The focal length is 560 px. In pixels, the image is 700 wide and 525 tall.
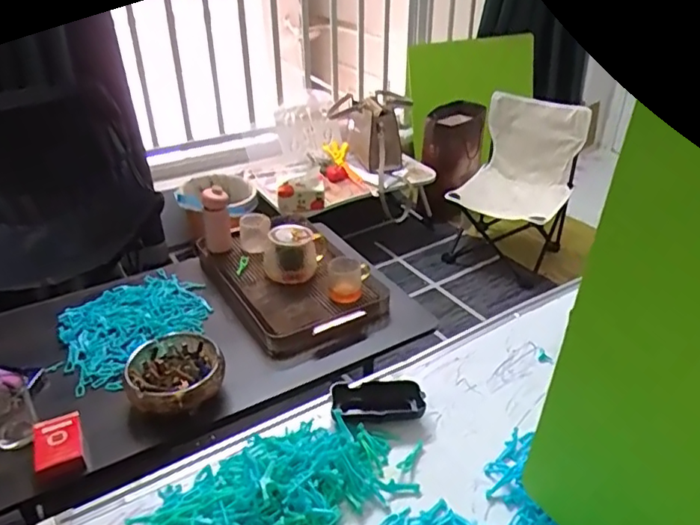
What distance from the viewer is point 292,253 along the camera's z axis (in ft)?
3.30

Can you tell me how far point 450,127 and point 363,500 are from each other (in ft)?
5.32

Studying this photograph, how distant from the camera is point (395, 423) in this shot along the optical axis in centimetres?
65.5

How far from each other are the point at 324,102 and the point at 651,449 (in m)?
1.65

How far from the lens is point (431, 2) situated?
2.12 m

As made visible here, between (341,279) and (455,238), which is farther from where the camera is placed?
(455,238)

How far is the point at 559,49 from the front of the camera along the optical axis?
7.897ft

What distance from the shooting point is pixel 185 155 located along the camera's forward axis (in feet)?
6.20

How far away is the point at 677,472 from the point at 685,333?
0.412 ft

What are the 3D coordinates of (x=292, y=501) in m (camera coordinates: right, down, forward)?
(-0.055, 0.226, 0.530)

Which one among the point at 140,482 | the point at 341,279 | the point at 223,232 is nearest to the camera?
the point at 140,482

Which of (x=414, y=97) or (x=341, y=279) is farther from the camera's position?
(x=414, y=97)

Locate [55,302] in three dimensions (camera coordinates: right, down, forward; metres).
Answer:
(-0.559, 0.076, 1.068)

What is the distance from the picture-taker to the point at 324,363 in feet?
2.96

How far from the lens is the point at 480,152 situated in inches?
82.18

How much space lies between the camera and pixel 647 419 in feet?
1.69

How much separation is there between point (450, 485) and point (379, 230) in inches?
57.95

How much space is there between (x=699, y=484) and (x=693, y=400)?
73mm

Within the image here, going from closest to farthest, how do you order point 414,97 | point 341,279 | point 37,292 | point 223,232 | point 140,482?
1. point 140,482
2. point 341,279
3. point 223,232
4. point 37,292
5. point 414,97

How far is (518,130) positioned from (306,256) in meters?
1.12

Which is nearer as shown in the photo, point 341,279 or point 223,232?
point 341,279

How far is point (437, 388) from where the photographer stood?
0.71 meters

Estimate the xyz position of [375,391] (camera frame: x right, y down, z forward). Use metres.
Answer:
(0.032, 0.159, 0.694)
